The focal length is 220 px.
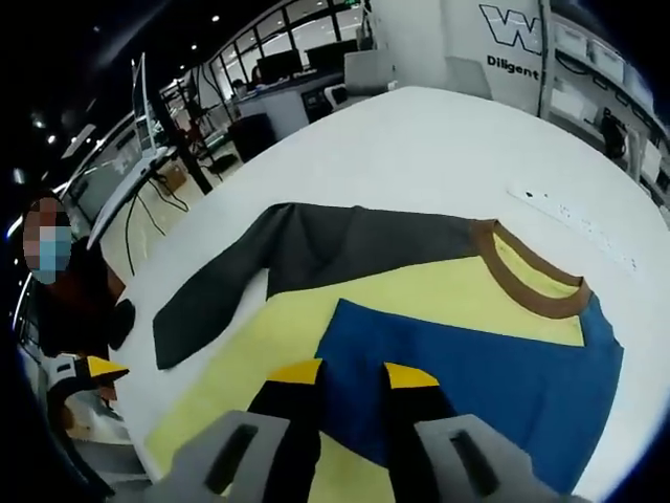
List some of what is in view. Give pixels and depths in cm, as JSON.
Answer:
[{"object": "brown collar", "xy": [529, 278], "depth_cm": 14.4}]

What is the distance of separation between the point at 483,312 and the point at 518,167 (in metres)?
0.270

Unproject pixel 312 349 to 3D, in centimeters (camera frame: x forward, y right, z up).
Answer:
(15.1, -2.6, -6.4)

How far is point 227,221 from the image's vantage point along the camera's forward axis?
0.278m

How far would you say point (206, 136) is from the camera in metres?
2.962

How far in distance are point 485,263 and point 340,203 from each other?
0.546 feet

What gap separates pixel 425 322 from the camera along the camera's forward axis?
0.148 m

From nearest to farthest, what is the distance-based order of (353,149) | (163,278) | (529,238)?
(529,238)
(163,278)
(353,149)

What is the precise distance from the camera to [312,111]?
1.549m

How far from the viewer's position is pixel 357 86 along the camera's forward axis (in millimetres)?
1464

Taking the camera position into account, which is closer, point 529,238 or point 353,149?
point 529,238

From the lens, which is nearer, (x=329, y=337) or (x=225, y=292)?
(x=329, y=337)

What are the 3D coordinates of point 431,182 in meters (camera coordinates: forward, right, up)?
(0.244, 0.102, 0.097)

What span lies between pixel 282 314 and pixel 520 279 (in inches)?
8.04

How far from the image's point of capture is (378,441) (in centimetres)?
10.4

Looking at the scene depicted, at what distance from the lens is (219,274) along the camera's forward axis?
214 millimetres

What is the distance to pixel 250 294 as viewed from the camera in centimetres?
19.6

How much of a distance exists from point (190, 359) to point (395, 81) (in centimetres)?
206.3
